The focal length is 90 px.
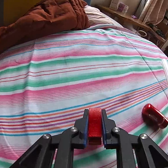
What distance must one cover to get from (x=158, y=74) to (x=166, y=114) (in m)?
0.147

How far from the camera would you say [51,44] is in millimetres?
207

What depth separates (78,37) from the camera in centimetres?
23.9

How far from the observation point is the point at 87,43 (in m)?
0.226

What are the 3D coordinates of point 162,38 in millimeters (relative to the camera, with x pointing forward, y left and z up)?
(923, -1254, 788)

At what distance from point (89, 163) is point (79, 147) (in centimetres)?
6.3

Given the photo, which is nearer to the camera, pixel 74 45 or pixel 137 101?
pixel 137 101

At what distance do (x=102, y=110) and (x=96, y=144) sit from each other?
0.046 meters

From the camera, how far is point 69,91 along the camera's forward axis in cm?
14.8

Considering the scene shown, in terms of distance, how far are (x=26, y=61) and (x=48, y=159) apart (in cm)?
18.8

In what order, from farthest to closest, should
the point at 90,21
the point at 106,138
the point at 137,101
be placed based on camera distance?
1. the point at 90,21
2. the point at 137,101
3. the point at 106,138

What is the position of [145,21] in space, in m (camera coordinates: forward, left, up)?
(0.904, -0.911, 0.999)

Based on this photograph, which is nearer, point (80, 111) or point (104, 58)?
point (80, 111)

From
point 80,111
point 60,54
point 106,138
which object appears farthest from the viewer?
point 60,54

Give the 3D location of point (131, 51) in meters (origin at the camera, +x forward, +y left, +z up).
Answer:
(0.257, -0.157, 0.113)

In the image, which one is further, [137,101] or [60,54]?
[60,54]

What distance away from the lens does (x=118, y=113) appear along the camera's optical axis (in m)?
0.139

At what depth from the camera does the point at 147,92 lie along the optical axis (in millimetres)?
175

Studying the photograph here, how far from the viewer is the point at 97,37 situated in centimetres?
25.4

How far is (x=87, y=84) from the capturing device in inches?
6.37

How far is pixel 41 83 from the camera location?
0.481 feet

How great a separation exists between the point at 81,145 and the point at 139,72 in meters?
0.221

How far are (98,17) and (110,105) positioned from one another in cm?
41.5
